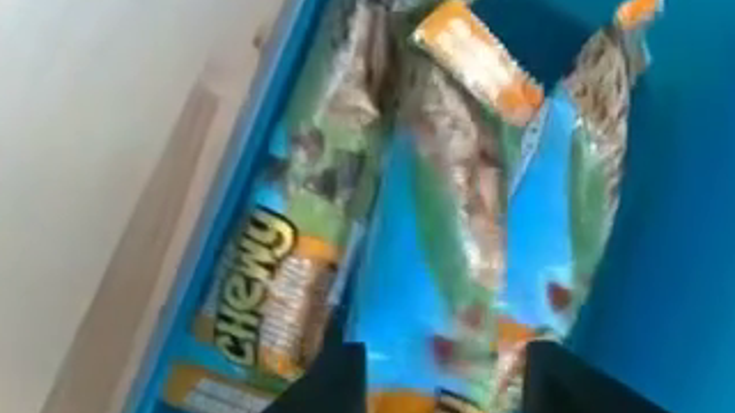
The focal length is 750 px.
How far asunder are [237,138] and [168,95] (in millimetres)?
18

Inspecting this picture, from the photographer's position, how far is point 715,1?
18.7cm

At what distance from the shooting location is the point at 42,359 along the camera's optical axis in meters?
0.157

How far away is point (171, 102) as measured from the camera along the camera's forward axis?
16.7 cm

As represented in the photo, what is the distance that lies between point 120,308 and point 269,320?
1.41 inches

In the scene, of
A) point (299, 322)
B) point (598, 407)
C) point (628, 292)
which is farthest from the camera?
point (628, 292)

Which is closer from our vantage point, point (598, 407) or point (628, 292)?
point (598, 407)

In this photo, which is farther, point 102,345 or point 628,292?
point 628,292

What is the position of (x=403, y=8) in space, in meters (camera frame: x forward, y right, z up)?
(0.162, 0.008, 0.042)

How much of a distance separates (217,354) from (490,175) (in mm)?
68

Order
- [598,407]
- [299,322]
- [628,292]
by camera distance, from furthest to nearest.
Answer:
1. [628,292]
2. [299,322]
3. [598,407]

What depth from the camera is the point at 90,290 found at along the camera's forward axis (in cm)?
16.0

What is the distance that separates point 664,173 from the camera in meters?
0.207

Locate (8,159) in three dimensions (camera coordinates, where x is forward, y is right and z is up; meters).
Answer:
(0.155, -0.075, 0.010)

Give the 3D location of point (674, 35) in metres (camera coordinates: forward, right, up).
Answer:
(0.203, 0.083, 0.046)

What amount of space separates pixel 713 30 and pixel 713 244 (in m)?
0.057

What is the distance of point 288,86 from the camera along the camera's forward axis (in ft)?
0.527

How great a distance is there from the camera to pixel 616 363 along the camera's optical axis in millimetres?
192

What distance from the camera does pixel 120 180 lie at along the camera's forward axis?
0.163 metres

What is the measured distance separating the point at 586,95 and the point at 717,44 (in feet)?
0.166

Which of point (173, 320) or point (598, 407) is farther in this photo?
point (173, 320)

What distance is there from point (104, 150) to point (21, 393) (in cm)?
5.5

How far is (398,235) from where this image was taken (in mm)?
155
